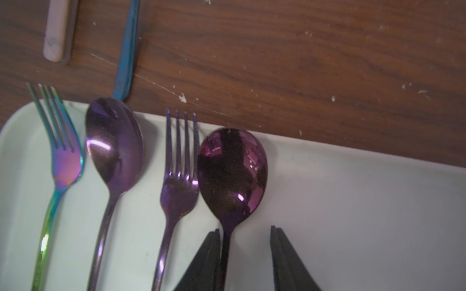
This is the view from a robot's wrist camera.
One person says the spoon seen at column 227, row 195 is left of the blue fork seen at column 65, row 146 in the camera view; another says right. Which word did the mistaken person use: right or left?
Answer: left
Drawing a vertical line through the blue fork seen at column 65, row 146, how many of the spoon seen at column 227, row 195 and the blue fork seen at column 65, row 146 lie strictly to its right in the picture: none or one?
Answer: one
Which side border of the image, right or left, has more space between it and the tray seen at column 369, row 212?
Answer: left
